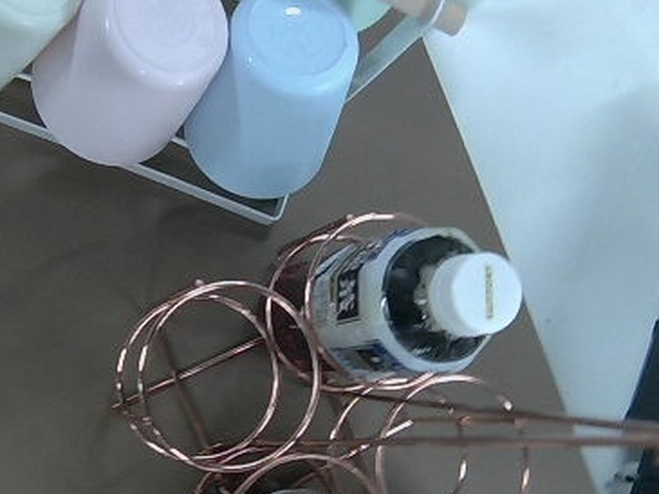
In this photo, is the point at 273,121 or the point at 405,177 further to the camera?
the point at 405,177

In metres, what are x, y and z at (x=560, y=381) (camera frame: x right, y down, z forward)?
(0.190, 0.111, 0.704)

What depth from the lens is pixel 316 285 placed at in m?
0.401

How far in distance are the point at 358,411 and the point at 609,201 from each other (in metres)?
0.353

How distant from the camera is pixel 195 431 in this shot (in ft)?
1.566

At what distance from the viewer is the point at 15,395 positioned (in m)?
0.443

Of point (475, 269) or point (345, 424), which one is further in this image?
point (345, 424)

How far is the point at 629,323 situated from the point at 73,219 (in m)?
0.490

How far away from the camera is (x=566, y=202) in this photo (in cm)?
73.8

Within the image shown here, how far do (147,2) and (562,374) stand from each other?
1.628ft

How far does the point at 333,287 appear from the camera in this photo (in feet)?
1.246

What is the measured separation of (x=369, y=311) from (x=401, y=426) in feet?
0.661

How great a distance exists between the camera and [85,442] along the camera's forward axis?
1.486 feet

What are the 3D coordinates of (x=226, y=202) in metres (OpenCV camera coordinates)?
(-0.062, -0.026, 0.504)

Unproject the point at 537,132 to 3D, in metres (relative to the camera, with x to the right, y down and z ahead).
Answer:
(0.174, -0.096, 0.739)

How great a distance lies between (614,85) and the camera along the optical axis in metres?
0.781

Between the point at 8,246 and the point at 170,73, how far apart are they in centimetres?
17.5

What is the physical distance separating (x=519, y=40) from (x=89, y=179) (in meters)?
0.423

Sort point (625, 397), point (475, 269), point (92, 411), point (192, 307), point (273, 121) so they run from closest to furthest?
point (475, 269)
point (273, 121)
point (92, 411)
point (192, 307)
point (625, 397)

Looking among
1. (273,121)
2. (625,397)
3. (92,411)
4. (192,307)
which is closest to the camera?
(273,121)

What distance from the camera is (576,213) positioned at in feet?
2.430

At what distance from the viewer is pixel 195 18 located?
0.348m

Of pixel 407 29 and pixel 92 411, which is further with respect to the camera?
pixel 92 411
